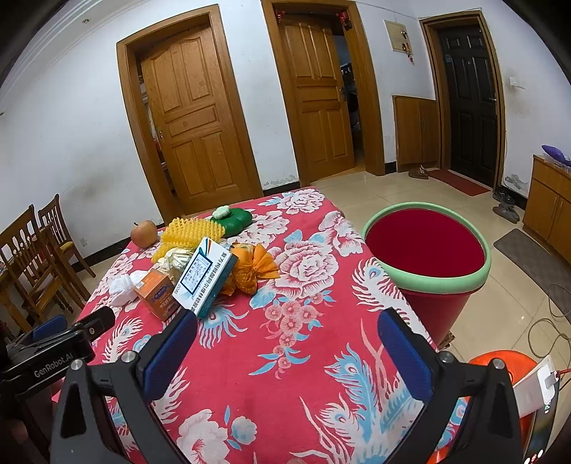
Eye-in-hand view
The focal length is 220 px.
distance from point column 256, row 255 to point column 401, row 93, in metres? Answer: My estimate is 2.500 m.
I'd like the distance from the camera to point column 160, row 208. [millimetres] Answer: 1784 mm or so.
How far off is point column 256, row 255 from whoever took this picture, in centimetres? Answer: 29.1 cm or so.
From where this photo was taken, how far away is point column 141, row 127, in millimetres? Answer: It's 1378 mm away.
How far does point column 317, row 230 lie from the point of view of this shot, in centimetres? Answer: Roughly 36.4 cm from the viewpoint.
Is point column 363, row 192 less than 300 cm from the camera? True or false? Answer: True
